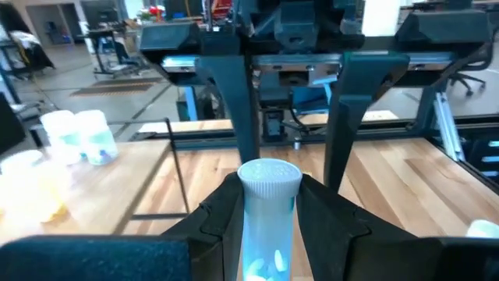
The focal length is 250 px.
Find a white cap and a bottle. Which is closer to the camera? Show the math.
White cap: at (269, 176), depth: about 9.7 cm
Bottle: at (96, 133), depth: about 31.1 cm
Depths: 9.7 < 31.1
Answer: white cap
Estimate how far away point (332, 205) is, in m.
0.076
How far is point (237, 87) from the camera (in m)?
0.158
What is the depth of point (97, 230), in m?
0.219
